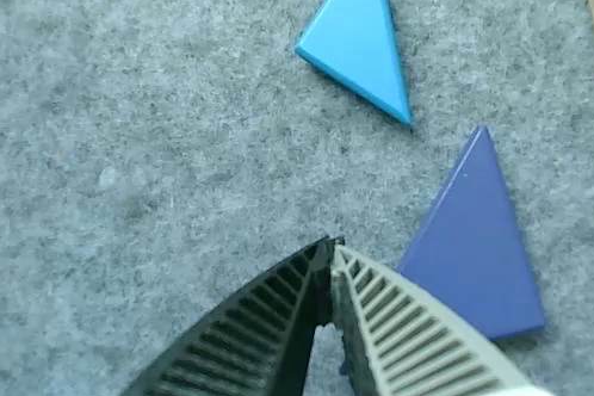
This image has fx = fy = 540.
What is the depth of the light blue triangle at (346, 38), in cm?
12.8
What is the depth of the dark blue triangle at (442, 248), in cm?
11.8
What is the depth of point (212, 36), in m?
0.14
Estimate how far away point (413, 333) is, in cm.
9.0
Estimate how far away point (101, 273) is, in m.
0.15
